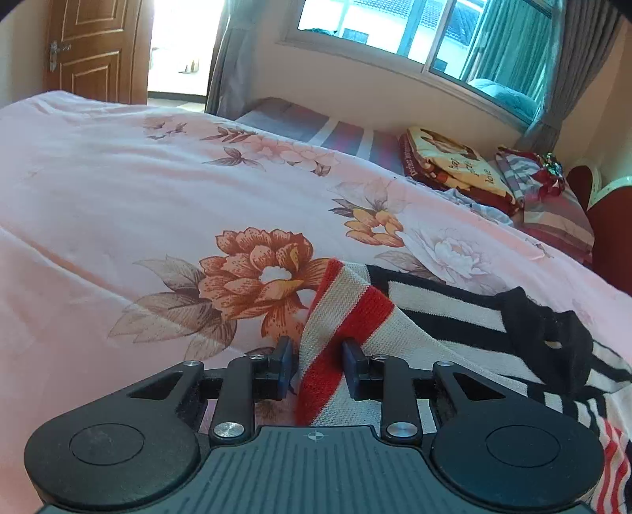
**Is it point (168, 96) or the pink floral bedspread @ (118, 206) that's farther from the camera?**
point (168, 96)

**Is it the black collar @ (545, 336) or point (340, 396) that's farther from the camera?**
black collar @ (545, 336)

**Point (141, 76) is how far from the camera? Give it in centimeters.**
158.0

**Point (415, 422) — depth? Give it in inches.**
2.5

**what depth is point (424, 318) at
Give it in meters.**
0.184

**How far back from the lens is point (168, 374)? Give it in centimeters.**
8.5

